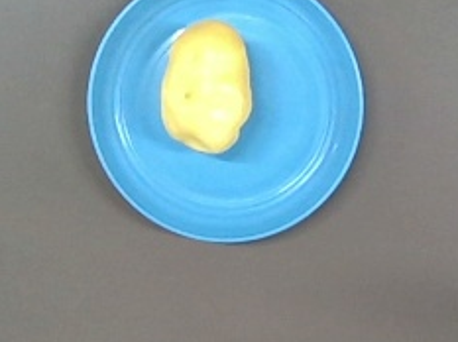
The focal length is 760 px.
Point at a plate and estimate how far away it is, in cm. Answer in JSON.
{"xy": [309, 173], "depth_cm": 56.8}
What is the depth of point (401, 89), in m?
0.573
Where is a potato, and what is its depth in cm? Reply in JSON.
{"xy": [207, 87], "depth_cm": 51.2}
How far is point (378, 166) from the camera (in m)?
0.579
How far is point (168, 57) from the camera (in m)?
0.536
